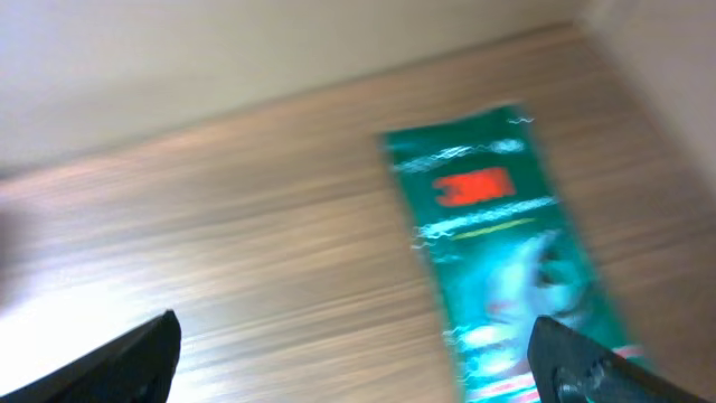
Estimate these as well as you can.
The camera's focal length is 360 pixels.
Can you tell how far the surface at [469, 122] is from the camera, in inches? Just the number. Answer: 14
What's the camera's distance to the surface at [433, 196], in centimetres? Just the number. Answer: 33
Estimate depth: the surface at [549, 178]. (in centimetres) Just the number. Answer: 33
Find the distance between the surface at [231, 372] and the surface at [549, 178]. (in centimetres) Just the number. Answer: 32
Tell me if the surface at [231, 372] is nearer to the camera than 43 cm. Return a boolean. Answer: true
